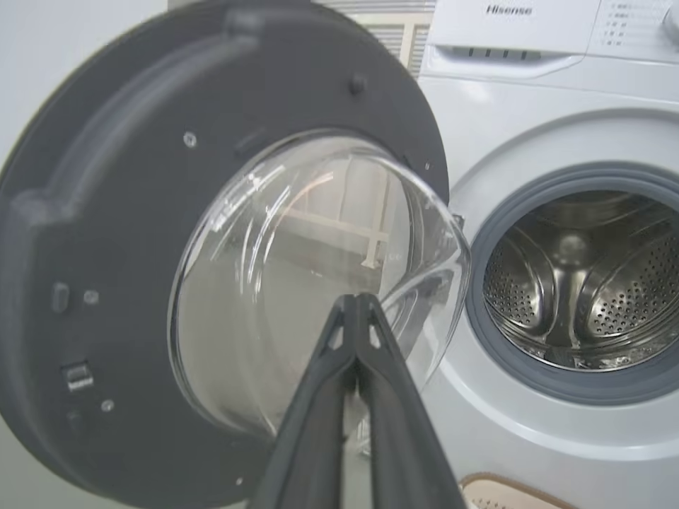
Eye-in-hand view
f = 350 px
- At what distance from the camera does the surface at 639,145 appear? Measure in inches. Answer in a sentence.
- I'd say 17.7 inches.
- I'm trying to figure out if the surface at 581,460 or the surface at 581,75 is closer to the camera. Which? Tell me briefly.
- the surface at 581,75
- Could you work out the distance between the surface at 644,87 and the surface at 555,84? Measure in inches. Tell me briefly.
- Approximately 4.4 inches.
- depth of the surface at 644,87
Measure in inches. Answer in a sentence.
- I'd say 16.8 inches.
